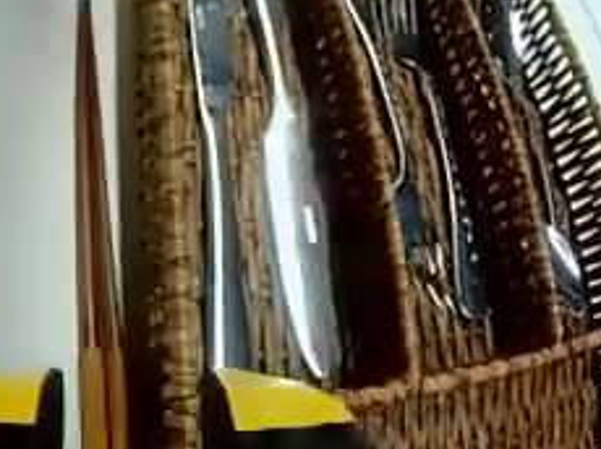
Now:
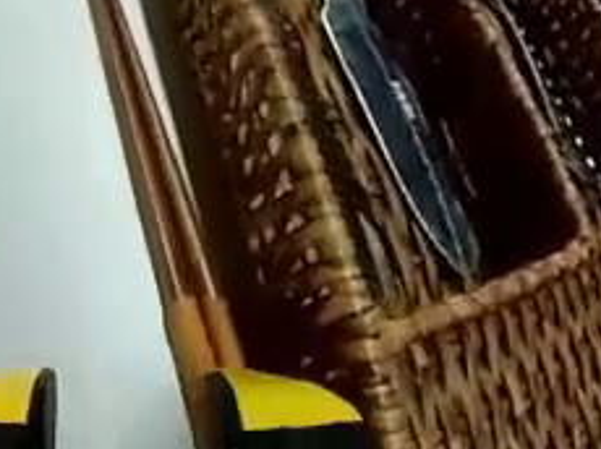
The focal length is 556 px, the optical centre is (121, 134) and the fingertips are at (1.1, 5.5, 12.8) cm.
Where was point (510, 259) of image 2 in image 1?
[361, 375]
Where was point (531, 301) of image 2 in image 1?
[380, 409]
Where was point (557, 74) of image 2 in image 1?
[478, 215]
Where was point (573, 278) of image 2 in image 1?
[429, 398]
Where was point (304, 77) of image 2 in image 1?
[232, 189]
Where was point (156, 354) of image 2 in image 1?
[68, 385]
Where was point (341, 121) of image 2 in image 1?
[253, 231]
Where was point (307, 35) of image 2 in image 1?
[247, 152]
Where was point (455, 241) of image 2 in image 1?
[321, 350]
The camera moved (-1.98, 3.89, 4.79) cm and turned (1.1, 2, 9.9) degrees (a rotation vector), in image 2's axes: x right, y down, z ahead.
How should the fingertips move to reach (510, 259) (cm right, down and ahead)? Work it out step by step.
Same point in image 1: (361, 375)
Lens distortion: too large to triangulate
Depth by eye: about 13.5 cm
Right of the camera: about 11.8 cm
Down from the camera: about 3.8 cm
Offset = (right, down, depth) - fingertips = (11.8, 3.8, 13.5) - (1.1, 5.5, 12.8) = (10.7, -1.7, 0.7) cm
Between the fingers? no
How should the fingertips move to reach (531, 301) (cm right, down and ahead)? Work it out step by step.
Same point in image 1: (380, 409)
Lens distortion: too large to triangulate
Depth by eye: about 13.8 cm
Right of the camera: about 13.3 cm
Down from the camera: about 5.4 cm
Offset = (right, down, depth) - fingertips = (13.3, 5.4, 13.8) - (1.1, 5.5, 12.8) = (12.2, -0.1, 1.0) cm
Between the fingers? no
